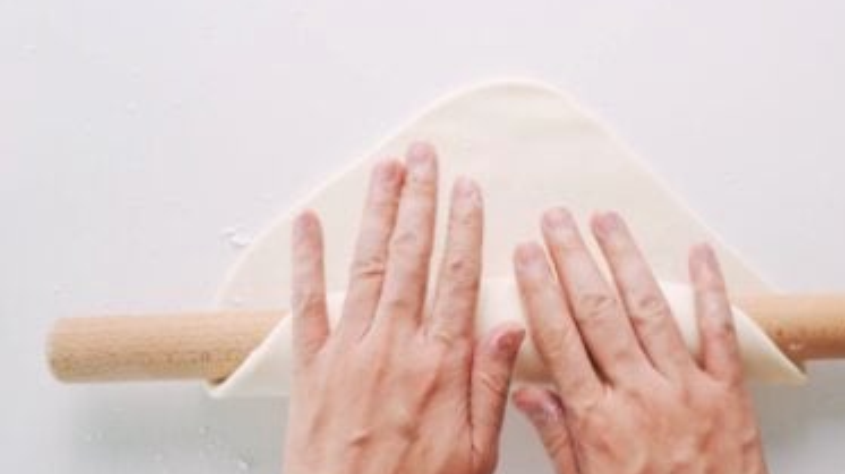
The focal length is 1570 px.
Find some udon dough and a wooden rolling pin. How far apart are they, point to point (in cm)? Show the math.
Udon dough: at (515, 191), depth ≈ 72.7 cm
Wooden rolling pin: at (769, 311), depth ≈ 69.4 cm
Offset across the image ≈ 12.6 cm
Depth offset = 72.7 - 69.4 = 3.3 cm
Distance = sqrt(offset across the image^2 + depth offset^2) = sqrt(12.6^2 + 3.3^2) = 13.0 cm
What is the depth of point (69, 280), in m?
0.764
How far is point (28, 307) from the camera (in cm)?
76.4
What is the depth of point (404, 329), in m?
0.667
